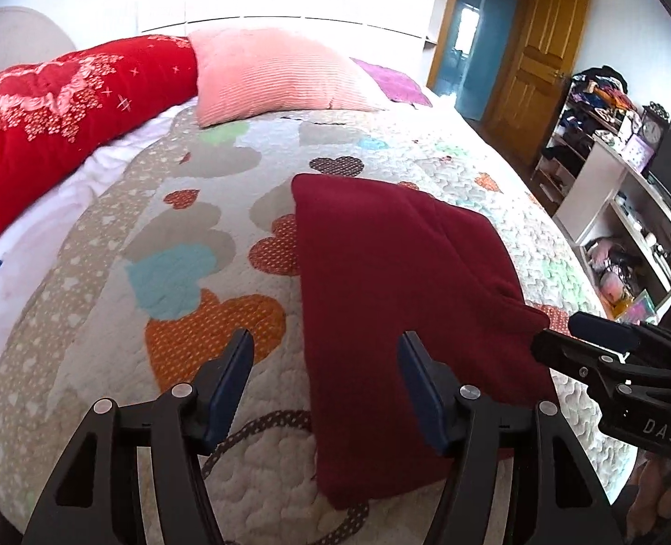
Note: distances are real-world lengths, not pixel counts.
Straight-line distance, the point at 515,399 to the point at 515,309: 7 centimetres.
The camera sees the point at 515,399 at a depth of 13 centimetres.
Relative to the camera, the point at 113,307 sits at a depth of 19 centimetres.
The distance from the camera to the point at 153,373 is 17 centimetres.
